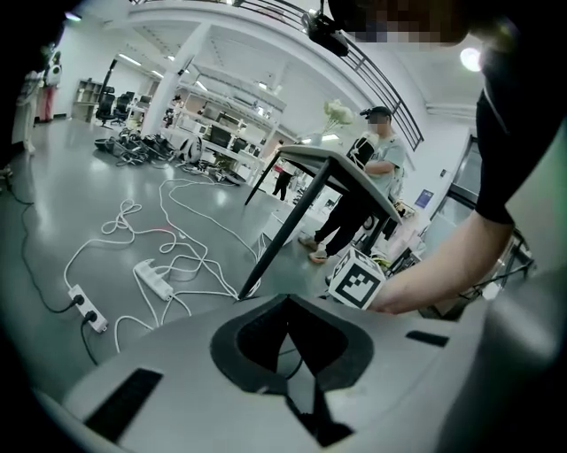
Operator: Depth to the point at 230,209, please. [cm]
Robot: 123.3 centimetres.
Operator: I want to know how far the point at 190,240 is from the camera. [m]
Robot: 0.678 metres, roughly.
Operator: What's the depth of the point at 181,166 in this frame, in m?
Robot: Close to 1.333 metres.
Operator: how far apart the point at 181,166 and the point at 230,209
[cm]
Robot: My estimate is 97.3 centimetres.
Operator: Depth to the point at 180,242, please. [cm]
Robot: It's 62.4 centimetres away.
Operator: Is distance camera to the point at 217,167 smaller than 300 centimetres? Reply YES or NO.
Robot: YES
